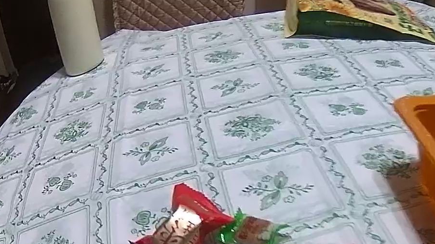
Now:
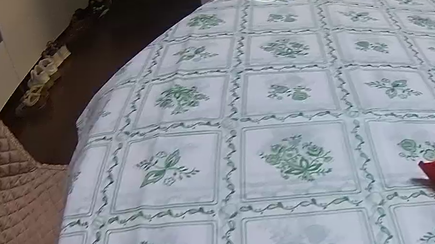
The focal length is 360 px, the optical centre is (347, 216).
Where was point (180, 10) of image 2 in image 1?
hidden
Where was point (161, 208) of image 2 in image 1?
out of view
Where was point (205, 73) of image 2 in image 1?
[7, 177]
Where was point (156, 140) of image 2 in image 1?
out of view
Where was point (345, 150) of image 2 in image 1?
[84, 238]
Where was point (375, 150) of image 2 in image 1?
[109, 232]
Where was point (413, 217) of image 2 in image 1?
out of view
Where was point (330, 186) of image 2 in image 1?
out of view
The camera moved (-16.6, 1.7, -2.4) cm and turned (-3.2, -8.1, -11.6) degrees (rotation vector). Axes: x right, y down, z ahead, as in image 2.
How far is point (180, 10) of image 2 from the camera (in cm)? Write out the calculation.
Match in image 1: hidden, so can't triangulate
Depth by eye ≈ 190.3 cm
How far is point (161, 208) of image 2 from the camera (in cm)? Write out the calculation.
Match in image 1: out of view, so can't triangulate
Depth by eye ≈ 22.5 cm
